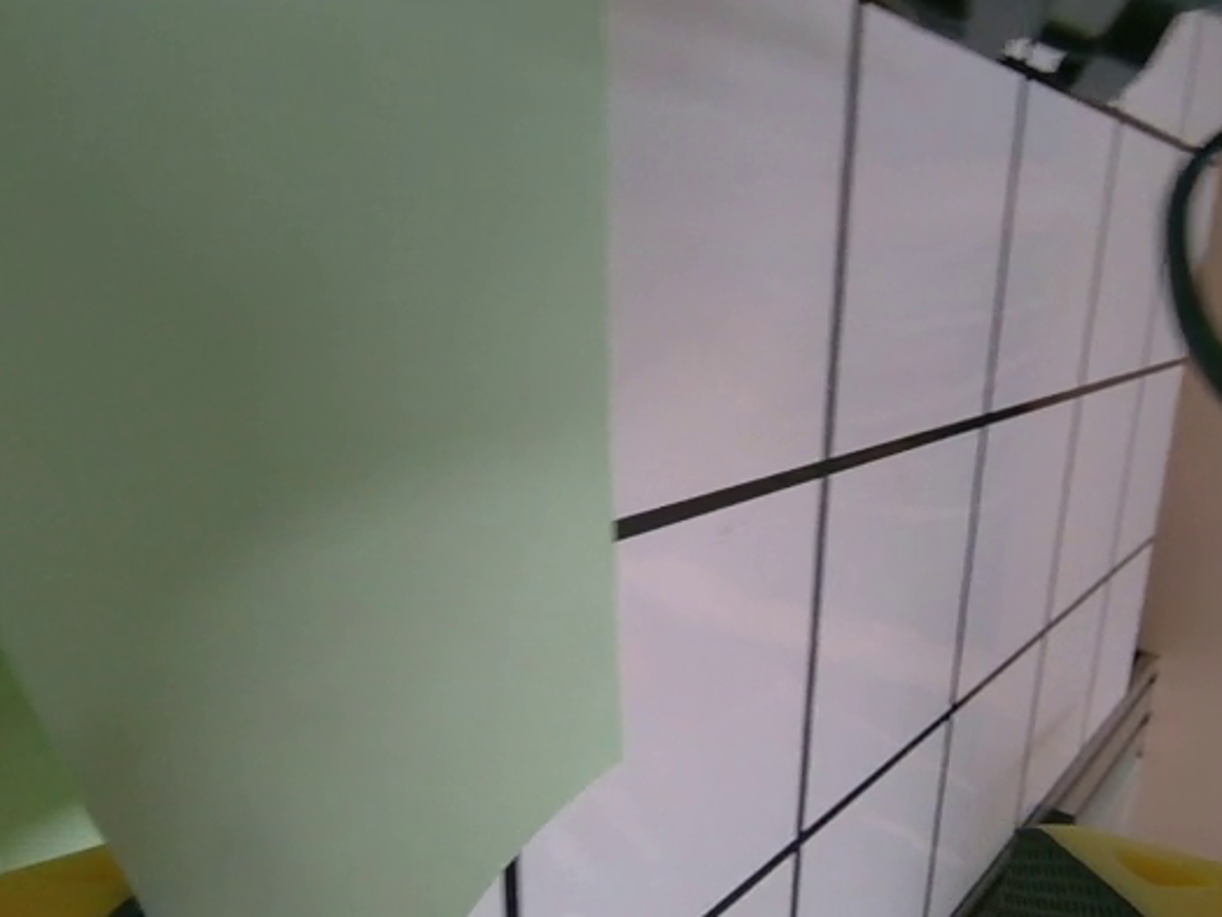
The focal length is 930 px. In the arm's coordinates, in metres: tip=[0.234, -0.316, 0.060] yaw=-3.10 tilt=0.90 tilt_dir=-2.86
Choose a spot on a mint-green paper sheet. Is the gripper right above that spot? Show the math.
Mint-green paper sheet: pixel (241, 290)
Going straight down, the gripper lands at: (341, 718)
Gap right in the picture ≈ -0.008 m
Gap up in the picture ≈ 0.056 m
Picture right, in the arm's axes = (cos(yaw), sin(yaw)) = (cos(-3.10), sin(-3.10)) = (-0.999, -0.042)
Picture up, in the arm's axes = (-sin(yaw), cos(yaw)) = (0.042, -0.999)
Move = gap right · picture right + gap up · picture up = -0.008 · (-0.999, -0.042) + 0.056 · (0.042, -0.999) = (0.010, -0.056) m
Goal = tip + move = (0.234, -0.316) + (0.010, -0.056) = (0.244, -0.372) m
Length of the move = √(0.010² + (-0.056)²) = 0.057 m
Lined up (within 0.02 m)? 0.057 ≥ 0.02, so no
